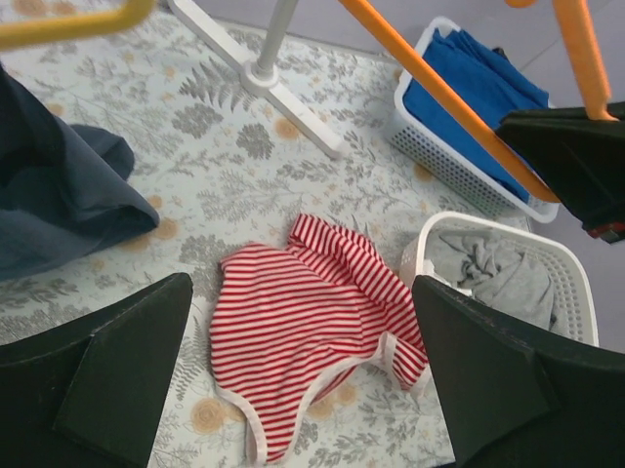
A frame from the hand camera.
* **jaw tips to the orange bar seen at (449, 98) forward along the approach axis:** 5.7 inches
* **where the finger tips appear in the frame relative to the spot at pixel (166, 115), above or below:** below
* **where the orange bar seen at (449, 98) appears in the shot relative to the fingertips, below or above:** above
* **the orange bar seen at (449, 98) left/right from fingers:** right: 3.7 inches
